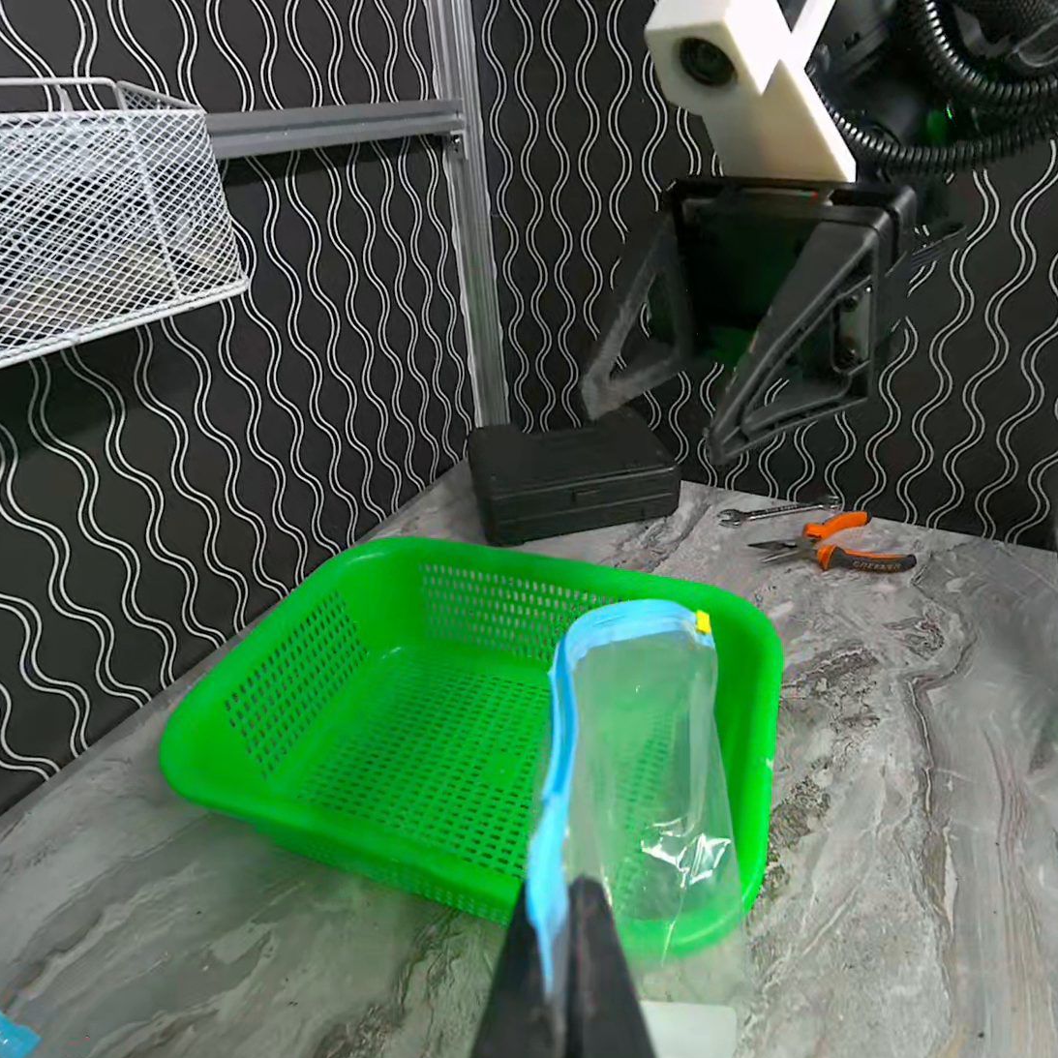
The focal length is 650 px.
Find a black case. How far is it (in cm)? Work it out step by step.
Pixel: (582, 477)
Opposite edges: (475, 490), (666, 455)
Size in pixels = √((666 - 475)² + (490 - 455)²) = 194 px
Physical size ≈ 22.9 cm
Distance from the camera = focal length · physical size / size in pixels = 650 · 22.9 / 194 = 76.7 cm
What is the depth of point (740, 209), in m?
0.25
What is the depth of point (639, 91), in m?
0.70
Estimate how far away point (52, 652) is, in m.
0.51
